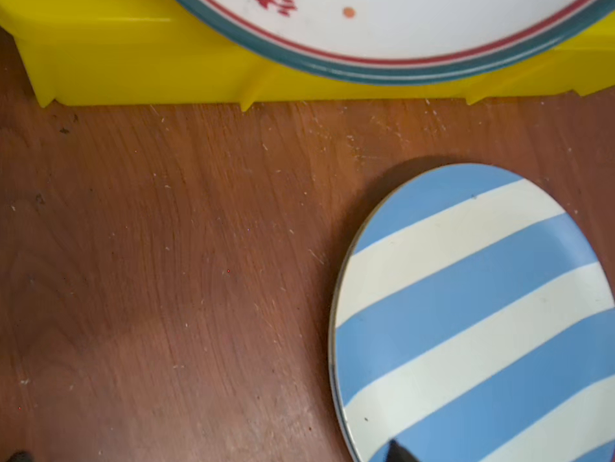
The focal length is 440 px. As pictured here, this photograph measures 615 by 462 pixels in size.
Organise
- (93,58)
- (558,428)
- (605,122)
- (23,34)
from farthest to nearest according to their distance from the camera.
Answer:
(605,122) → (558,428) → (93,58) → (23,34)

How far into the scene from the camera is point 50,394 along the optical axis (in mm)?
180

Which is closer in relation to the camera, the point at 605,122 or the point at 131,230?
the point at 131,230

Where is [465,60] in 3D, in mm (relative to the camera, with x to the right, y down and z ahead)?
(43, -46, 137)

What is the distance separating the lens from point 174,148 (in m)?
0.22

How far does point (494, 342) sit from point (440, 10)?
0.21 metres

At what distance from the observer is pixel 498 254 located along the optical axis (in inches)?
12.03

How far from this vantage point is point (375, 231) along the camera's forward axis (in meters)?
0.26

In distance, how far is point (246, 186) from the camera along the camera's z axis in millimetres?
238

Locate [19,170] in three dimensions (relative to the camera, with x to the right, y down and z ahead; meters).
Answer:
(-0.136, -0.026, 0.183)

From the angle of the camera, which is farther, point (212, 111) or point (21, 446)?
point (212, 111)

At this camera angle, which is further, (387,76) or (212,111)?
(212,111)

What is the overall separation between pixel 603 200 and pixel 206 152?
0.30 metres

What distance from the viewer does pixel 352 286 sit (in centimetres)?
24.7

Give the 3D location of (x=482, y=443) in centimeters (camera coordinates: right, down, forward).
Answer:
(9.5, 11.3, 28.2)

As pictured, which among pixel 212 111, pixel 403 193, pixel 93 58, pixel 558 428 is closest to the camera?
pixel 93 58

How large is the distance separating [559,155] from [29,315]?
356mm

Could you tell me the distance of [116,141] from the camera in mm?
206

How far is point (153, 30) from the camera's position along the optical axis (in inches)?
5.02

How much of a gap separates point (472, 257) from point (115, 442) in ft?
0.74

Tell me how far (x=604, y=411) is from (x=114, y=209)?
12.69 inches

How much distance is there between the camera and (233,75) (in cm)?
19.7

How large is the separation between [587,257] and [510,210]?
65 mm
